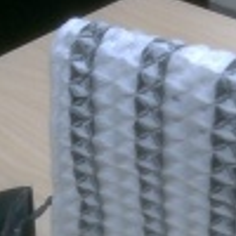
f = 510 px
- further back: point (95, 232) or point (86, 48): point (95, 232)
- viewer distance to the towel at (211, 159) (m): 0.199
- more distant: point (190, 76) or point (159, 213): point (159, 213)
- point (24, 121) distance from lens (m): 0.523
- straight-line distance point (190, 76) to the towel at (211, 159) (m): 0.034
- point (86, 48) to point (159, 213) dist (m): 0.082
